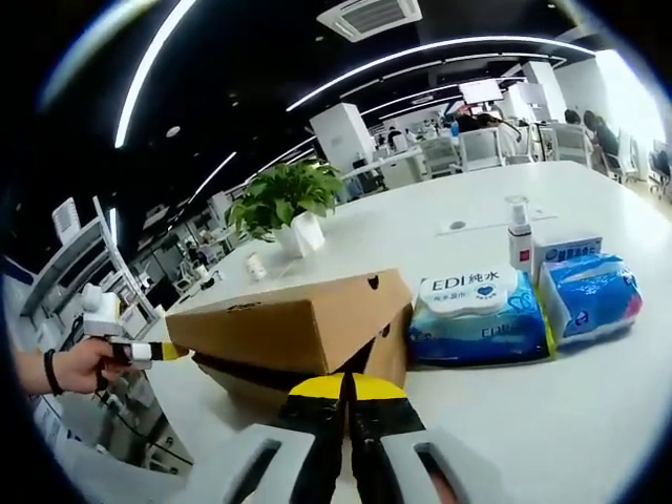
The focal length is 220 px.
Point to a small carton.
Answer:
[567, 250]

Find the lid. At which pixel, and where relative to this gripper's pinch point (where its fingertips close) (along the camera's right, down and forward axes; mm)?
(294, 320), offset (-37, -31, -25)

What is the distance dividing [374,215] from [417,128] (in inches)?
242.51

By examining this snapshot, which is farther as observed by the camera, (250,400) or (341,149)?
(341,149)

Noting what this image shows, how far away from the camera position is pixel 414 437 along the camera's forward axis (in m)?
0.054

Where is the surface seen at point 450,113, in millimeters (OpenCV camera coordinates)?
(2898, -4395, 4560)

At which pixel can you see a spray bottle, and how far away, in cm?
(517,236), 20.2 cm

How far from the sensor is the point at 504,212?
1.346 feet

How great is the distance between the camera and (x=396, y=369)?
0.626 feet

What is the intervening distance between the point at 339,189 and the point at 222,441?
26.35 inches

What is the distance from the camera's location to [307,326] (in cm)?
9.9

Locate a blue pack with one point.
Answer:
[593,294]

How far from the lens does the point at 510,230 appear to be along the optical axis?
0.692 feet

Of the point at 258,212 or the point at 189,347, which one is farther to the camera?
the point at 258,212

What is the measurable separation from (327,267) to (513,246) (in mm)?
425

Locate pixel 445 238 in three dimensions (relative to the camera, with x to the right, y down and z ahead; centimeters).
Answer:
(20.5, -6.7, 42.9)

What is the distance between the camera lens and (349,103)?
4524mm

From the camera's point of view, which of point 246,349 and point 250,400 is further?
point 250,400

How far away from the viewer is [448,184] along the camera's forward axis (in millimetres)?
775

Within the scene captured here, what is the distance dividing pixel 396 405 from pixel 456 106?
23.001 feet

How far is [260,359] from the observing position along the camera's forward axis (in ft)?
0.389
